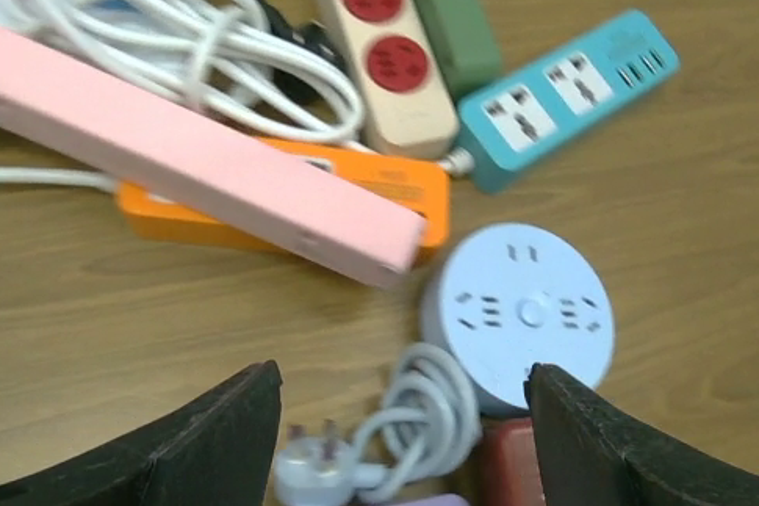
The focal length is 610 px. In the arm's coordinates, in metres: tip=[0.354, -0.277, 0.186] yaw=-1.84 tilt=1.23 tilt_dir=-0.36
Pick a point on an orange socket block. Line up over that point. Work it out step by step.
Orange socket block: pixel (412, 182)
Where the gripper would land: (334, 443)
Offset right in the image ≈ 0.031 m
Offset up in the image ≈ 0.131 m
Image right, in the arm's axes = (cos(yaw), sin(yaw)) = (cos(-1.84), sin(-1.84)) = (-0.266, -0.964)
Image up, in the arm's axes = (-sin(yaw), cos(yaw)) = (0.964, -0.266)
Move = offset right · image right + offset up · image up = 0.031 · (-0.266, -0.964) + 0.131 · (0.964, -0.266) = (0.118, -0.065) m
Target = tip + move = (0.354, -0.277) + (0.118, -0.065) = (0.472, -0.342) m
Distance to move = √(0.118² + (-0.065)²) = 0.135 m
Lined up before the move (within 0.02 m)? 0.135 ≥ 0.02, so no
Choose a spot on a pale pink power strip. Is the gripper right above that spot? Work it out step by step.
Pale pink power strip: pixel (46, 96)
Where the gripper would land: (334, 443)
Offset right in the image ≈ -0.126 m
Offset up in the image ≈ 0.124 m
Image right, in the arm's axes = (cos(yaw), sin(yaw)) = (cos(-1.84), sin(-1.84)) = (-0.266, -0.964)
Image up, in the arm's axes = (-sin(yaw), cos(yaw)) = (0.964, -0.266)
Move = offset right · image right + offset up · image up = -0.126 · (-0.266, -0.964) + 0.124 · (0.964, -0.266) = (0.153, 0.088) m
Target = tip + move = (0.354, -0.277) + (0.153, 0.088) = (0.507, -0.189) m
Distance to move = √(0.153² + 0.088²) = 0.177 m
Lined up (within 0.02 m)? 0.177 ≥ 0.02, so no
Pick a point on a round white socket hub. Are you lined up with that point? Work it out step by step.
Round white socket hub: pixel (515, 299)
Where the gripper would land: (334, 443)
Offset right in the image ≈ 0.086 m
Offset up in the image ≈ 0.071 m
Image right, in the arm's axes = (cos(yaw), sin(yaw)) = (cos(-1.84), sin(-1.84)) = (-0.266, -0.964)
Image up, in the arm's axes = (-sin(yaw), cos(yaw)) = (0.964, -0.266)
Move = offset right · image right + offset up · image up = 0.086 · (-0.266, -0.964) + 0.071 · (0.964, -0.266) = (0.046, -0.102) m
Target = tip + move = (0.354, -0.277) + (0.046, -0.102) = (0.400, -0.379) m
Distance to move = √(0.046² + (-0.102)²) = 0.112 m
Lined up (within 0.02 m)? 0.112 ≥ 0.02, so no
